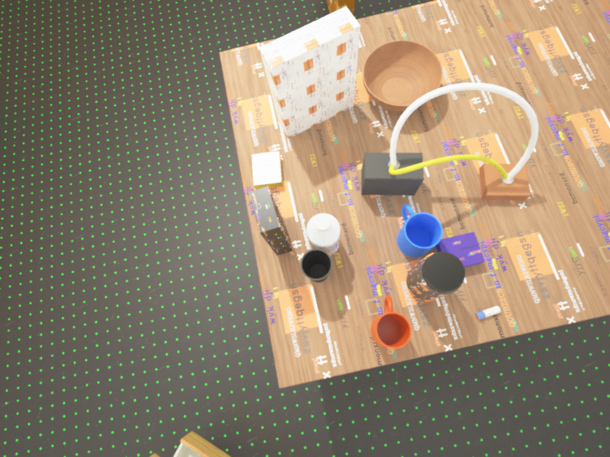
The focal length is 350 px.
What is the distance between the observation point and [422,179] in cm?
77.0

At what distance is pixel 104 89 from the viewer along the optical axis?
1980 millimetres

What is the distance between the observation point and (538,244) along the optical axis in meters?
0.81

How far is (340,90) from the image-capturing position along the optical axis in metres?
0.85

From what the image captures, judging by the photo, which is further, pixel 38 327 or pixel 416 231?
pixel 38 327

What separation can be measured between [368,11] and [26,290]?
229.2 centimetres

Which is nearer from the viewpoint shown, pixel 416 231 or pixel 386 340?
pixel 386 340

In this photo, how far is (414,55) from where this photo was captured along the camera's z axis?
0.93 m

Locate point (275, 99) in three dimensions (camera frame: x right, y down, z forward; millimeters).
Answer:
(-68, -300, 818)

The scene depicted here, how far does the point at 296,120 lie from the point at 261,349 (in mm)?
1034

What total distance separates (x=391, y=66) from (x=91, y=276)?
1.59 meters

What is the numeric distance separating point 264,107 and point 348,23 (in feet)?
1.12

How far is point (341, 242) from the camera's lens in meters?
0.84

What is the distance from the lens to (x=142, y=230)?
5.653 ft

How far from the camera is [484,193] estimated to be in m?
0.83

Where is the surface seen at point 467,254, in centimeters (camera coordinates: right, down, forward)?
(36.2, 5.8, 78.3)

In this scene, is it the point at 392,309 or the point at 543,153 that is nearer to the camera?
the point at 392,309

